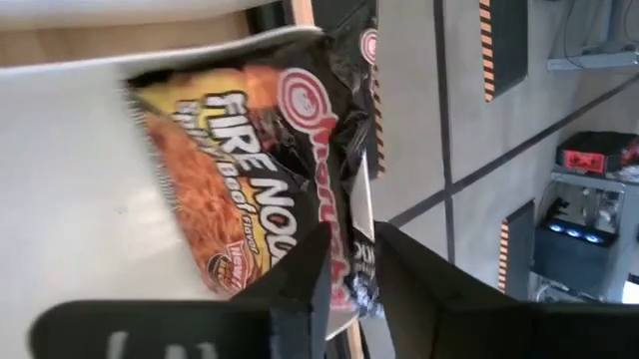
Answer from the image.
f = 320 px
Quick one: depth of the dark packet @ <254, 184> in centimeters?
~13.0 cm
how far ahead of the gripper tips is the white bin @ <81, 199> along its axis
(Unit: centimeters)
~4.3 cm
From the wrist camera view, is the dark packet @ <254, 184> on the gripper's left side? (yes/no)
yes
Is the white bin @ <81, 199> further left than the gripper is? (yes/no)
yes
